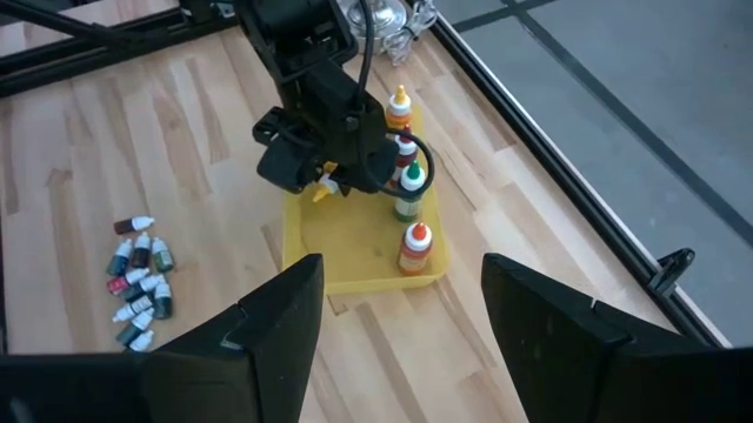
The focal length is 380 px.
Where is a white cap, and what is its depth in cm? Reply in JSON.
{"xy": [142, 222], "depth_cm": 50.4}
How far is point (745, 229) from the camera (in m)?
1.437
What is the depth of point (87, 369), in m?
0.035
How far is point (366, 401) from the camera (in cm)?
41.9
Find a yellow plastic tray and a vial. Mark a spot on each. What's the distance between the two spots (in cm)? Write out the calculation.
Yellow plastic tray: at (346, 228), depth: about 51.5 cm
Vial: at (119, 262), depth: about 47.5 cm
Offset in the image plane: about 28.6 cm
Depth offset = 51.5 - 47.5 = 4.0 cm
Straight-line distance = sqrt(offset in the image plane^2 + depth offset^2) = sqrt(28.6^2 + 4.0^2) = 28.9 cm
